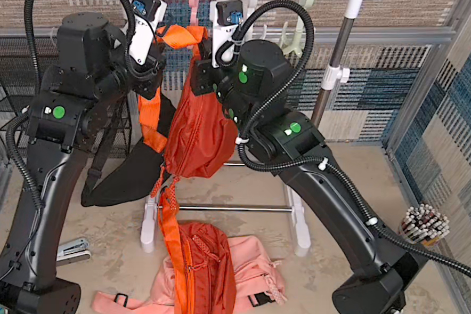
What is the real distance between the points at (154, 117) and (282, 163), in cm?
30.1
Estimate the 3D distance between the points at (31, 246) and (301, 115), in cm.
39.0
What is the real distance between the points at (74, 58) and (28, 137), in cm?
11.1
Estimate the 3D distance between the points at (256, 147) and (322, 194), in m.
0.106
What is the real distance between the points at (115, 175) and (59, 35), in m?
0.502
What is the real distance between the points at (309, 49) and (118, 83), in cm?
25.8
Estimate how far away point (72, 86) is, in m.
0.517
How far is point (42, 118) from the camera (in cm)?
49.2
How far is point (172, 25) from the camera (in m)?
0.640
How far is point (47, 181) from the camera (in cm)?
48.5
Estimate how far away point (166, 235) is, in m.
0.952
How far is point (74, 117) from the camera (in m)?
0.482
